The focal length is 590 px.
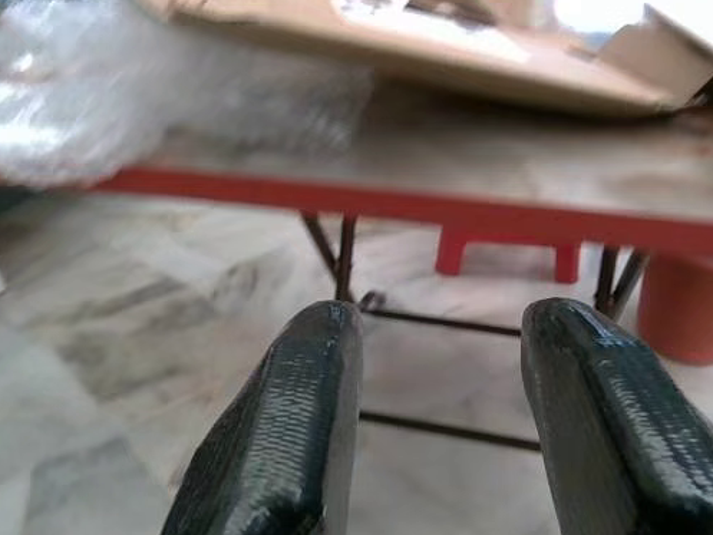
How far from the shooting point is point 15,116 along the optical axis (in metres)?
0.244

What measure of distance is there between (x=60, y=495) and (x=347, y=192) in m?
0.960

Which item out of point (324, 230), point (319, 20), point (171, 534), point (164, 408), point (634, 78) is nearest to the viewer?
point (171, 534)

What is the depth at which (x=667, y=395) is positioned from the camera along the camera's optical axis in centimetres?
6.3

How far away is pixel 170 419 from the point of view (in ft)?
3.525

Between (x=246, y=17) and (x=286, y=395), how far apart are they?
0.598 ft

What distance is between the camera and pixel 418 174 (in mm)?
232

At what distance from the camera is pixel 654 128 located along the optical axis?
25.3 cm

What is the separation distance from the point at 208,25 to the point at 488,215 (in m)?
0.122

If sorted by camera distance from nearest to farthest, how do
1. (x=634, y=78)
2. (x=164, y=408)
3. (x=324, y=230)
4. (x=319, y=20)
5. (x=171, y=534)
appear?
(x=171, y=534), (x=319, y=20), (x=634, y=78), (x=324, y=230), (x=164, y=408)

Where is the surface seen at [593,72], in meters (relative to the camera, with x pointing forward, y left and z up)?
(0.260, -0.108, 0.089)

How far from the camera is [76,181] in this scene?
25.5 centimetres

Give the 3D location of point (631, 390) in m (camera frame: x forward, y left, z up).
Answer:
(0.064, -0.031, -0.014)

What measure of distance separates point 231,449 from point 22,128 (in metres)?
0.231

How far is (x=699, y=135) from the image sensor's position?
0.799 feet

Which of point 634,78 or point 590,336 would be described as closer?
point 590,336

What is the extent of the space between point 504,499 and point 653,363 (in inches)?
36.02

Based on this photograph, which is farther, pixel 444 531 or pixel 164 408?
pixel 164 408

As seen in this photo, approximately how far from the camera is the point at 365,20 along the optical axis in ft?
0.768

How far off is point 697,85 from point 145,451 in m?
1.004

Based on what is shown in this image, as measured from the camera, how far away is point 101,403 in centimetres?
112.5

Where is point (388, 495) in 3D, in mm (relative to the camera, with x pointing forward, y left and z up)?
(917, -50, -360)
